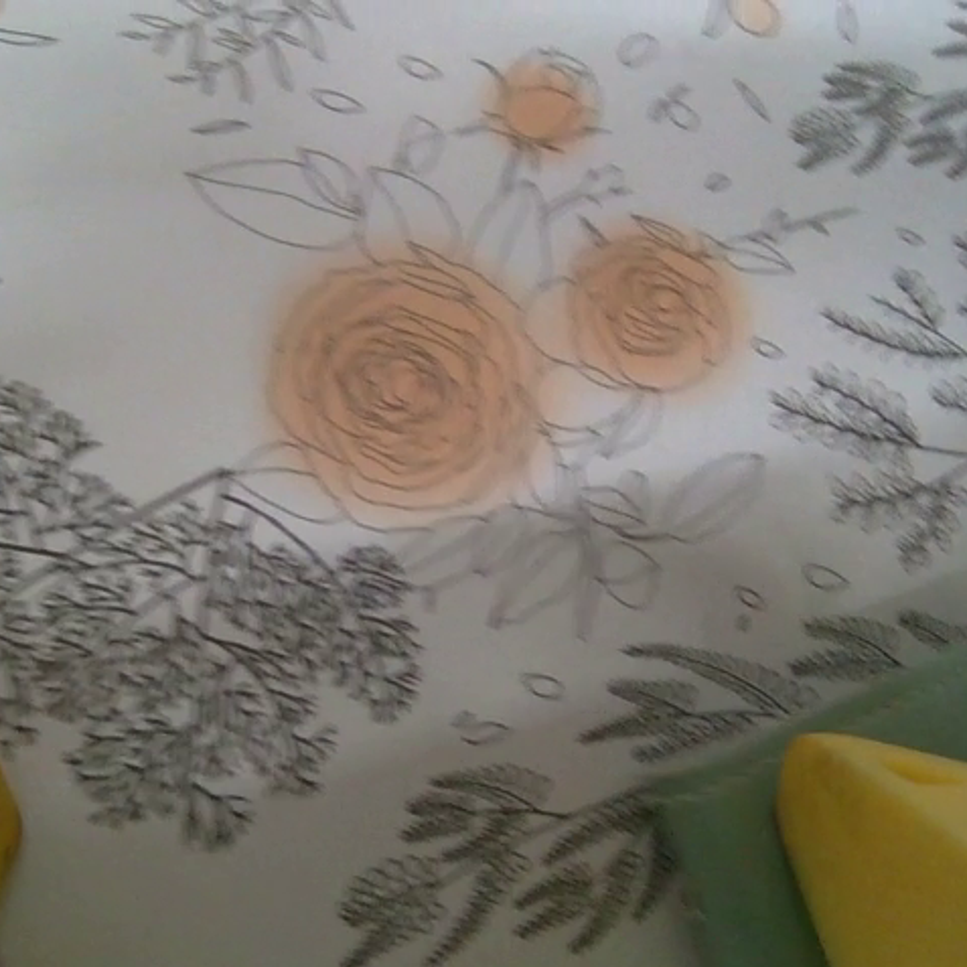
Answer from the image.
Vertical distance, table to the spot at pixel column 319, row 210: 0.0 cm.
